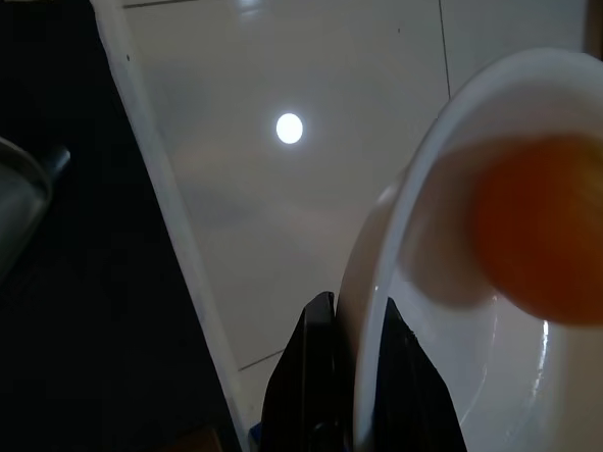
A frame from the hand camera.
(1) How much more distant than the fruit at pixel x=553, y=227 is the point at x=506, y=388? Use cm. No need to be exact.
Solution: 3
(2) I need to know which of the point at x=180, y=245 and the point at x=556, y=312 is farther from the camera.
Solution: point at x=180, y=245
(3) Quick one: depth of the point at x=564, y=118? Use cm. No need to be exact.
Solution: 11
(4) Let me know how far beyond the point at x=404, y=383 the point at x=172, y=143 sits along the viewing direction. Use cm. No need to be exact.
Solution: 52
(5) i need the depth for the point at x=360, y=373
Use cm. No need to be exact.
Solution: 7
